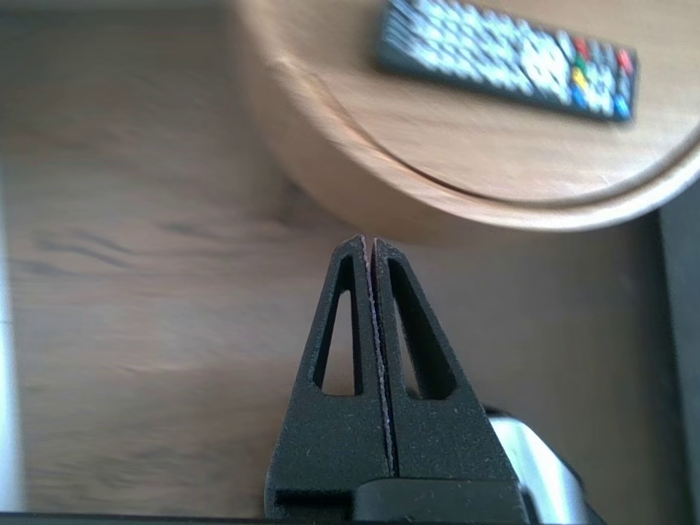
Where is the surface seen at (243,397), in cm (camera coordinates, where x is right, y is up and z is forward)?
(-18.9, -24.0, 82.7)

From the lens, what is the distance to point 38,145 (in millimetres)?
758

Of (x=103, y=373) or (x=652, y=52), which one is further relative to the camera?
(x=103, y=373)

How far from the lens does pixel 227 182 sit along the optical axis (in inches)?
32.32

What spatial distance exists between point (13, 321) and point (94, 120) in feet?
1.182

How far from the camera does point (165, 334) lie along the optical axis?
80.0 centimetres

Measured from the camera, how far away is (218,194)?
32.20 inches

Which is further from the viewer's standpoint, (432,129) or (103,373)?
(103,373)

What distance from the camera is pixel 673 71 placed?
1.143 feet

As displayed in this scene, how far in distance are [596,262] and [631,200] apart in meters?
0.658

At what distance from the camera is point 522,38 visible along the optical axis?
309mm

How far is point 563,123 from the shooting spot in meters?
0.329

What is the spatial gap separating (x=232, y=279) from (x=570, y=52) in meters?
0.637

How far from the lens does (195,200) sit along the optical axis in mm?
810

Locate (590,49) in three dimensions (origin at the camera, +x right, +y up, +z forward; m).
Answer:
(0.160, 0.141, 0.321)

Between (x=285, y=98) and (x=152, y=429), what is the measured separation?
2.322ft

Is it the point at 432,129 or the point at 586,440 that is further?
the point at 586,440

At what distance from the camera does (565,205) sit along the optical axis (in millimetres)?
325

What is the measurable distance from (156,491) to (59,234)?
1.560ft

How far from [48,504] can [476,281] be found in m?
0.843

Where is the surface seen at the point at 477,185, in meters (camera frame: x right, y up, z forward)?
(0.083, 0.050, 0.313)
